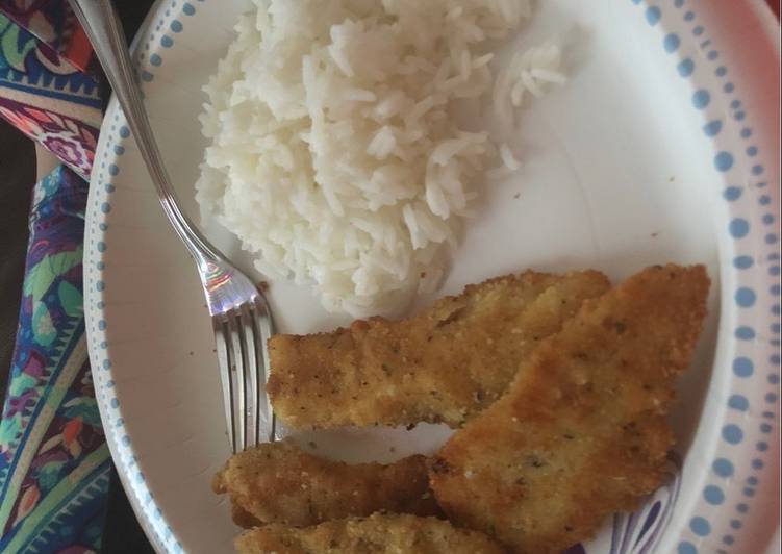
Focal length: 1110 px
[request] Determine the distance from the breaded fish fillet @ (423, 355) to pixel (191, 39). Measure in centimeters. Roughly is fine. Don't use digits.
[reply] Sixteen centimetres.
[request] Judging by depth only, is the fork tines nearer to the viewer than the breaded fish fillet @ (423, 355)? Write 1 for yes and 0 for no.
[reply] 0
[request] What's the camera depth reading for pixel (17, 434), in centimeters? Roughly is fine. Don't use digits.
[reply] Forty-six centimetres.
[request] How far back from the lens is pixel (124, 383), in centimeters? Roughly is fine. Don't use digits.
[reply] Forty-one centimetres.
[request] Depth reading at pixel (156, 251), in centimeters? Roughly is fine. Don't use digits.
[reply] Forty-three centimetres.
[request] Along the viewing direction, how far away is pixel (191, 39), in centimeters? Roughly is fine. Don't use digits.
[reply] Forty-one centimetres.
